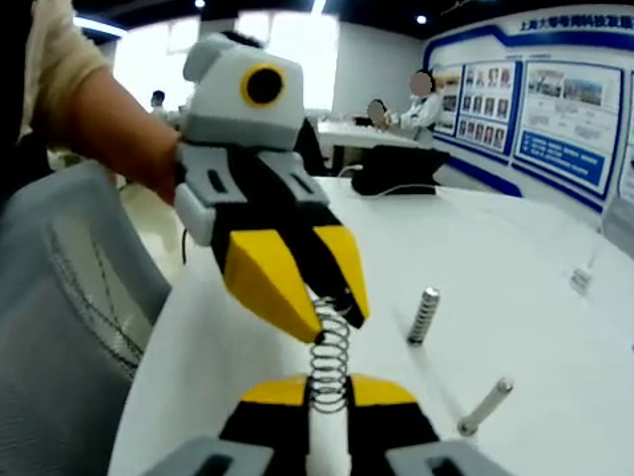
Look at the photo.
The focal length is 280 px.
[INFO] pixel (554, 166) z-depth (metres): 1.7
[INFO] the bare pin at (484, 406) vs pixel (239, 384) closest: bare pin at (484, 406)
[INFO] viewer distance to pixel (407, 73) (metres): 4.0
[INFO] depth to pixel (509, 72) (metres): 2.0
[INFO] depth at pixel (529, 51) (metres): 1.7
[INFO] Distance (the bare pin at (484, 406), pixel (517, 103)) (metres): 3.1
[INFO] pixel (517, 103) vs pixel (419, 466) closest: pixel (419, 466)
